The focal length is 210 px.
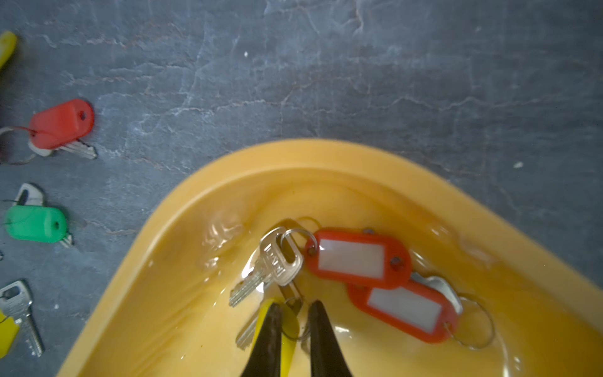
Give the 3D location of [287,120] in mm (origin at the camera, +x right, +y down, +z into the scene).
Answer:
(-4, -33, 110)

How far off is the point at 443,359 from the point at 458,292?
0.03 m

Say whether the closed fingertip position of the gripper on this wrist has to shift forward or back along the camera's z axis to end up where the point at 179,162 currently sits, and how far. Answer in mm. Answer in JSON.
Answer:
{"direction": "forward", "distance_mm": 28}

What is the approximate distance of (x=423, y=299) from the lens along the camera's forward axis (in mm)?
93

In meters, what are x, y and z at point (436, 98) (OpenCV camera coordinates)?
(0.065, -0.038, 0.097)

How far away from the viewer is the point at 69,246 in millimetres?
142

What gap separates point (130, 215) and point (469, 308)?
0.19 m

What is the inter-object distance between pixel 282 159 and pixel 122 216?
0.14 metres

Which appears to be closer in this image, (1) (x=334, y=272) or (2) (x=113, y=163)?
(1) (x=334, y=272)

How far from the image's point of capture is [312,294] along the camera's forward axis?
0.358ft

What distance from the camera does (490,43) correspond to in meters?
0.09

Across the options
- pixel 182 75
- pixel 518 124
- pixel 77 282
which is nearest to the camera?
pixel 518 124

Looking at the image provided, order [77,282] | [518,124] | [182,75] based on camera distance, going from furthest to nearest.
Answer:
[77,282]
[182,75]
[518,124]

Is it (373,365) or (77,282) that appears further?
(77,282)

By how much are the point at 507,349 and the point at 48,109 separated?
279mm

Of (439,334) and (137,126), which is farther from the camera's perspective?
(137,126)

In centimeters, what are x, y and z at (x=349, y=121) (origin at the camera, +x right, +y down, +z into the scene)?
(2.7, -3.0, 10.5)

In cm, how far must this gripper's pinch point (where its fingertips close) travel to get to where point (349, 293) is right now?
2.8

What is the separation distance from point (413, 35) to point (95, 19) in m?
0.18

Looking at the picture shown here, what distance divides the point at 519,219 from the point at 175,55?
189 millimetres

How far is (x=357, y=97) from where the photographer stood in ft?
0.34

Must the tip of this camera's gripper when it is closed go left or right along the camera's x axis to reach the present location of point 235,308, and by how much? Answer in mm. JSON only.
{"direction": "left", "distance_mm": 34}

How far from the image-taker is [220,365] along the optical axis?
4.80 inches

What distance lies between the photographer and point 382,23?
99 mm

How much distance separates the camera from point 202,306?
0.12 meters

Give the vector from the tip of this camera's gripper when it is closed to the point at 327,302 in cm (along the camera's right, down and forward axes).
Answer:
(1.6, 0.4, 1.3)

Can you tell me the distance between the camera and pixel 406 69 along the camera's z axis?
0.323 feet
